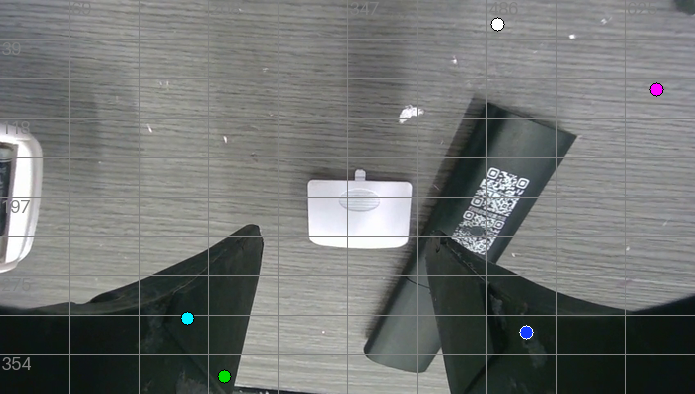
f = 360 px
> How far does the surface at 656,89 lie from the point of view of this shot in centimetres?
About 14 cm.
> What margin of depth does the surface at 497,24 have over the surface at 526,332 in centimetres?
About 7 cm.
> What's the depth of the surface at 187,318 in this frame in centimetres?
About 8 cm.
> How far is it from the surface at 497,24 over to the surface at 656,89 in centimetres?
About 7 cm.
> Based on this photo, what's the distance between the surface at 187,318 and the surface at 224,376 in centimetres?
About 4 cm.
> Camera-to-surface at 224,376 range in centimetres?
About 11 cm.
